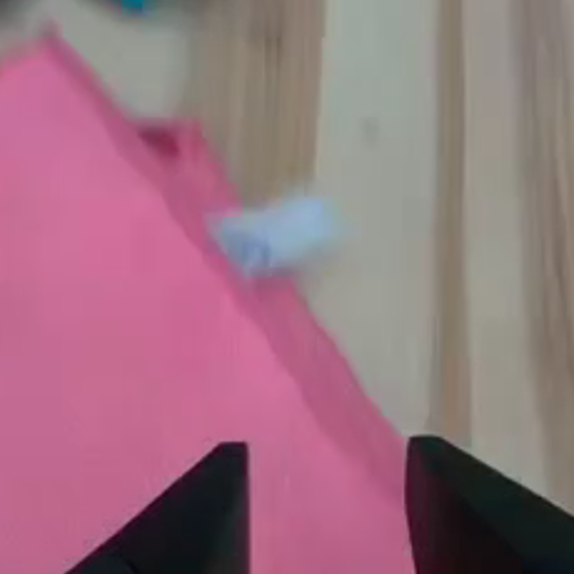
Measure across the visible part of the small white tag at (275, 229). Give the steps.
Actual size ≈ 1.8 cm
Edge pixels: (268, 205), (286, 268)
Size in pixels = √((286 − 268)² + (268 − 205)²) = 66 px
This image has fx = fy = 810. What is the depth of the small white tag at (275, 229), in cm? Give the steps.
Depth = focal length × actual size ÷ size in pixels = 810 × 1.8 ÷ 66 = 22.1 cm
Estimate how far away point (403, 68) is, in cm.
23.8
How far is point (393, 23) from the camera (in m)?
0.245
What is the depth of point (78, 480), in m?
0.172
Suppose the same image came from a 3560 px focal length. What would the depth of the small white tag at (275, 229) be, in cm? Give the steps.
Depth = focal length × actual size ÷ size in pixels = 3560 × 1.8 ÷ 66 = 97.1 cm
